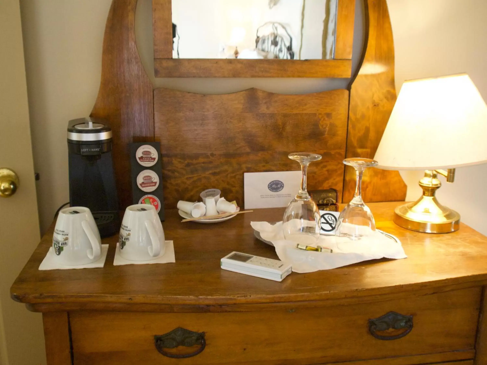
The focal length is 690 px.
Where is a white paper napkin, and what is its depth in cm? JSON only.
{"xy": [332, 242], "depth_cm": 140.6}
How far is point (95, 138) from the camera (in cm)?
139.9
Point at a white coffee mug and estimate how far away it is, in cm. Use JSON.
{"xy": [76, 237], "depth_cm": 127.0}
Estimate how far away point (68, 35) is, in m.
1.532
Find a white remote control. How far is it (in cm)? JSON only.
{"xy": [255, 266], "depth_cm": 127.0}
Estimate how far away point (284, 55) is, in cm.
158.7
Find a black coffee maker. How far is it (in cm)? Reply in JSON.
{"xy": [93, 172], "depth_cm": 144.0}
